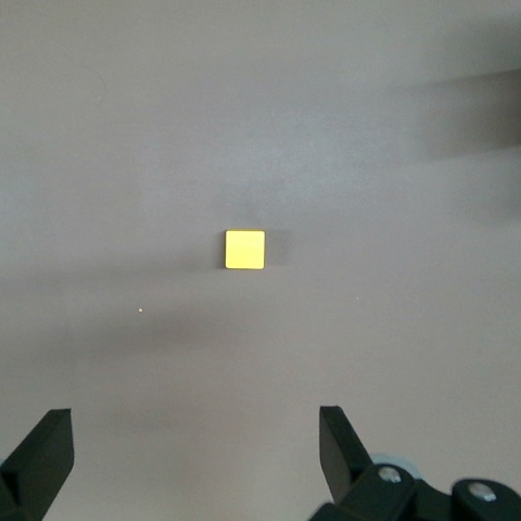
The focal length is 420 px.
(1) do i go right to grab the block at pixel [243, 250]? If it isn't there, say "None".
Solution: yes
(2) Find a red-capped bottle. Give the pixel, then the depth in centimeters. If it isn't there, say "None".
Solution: None
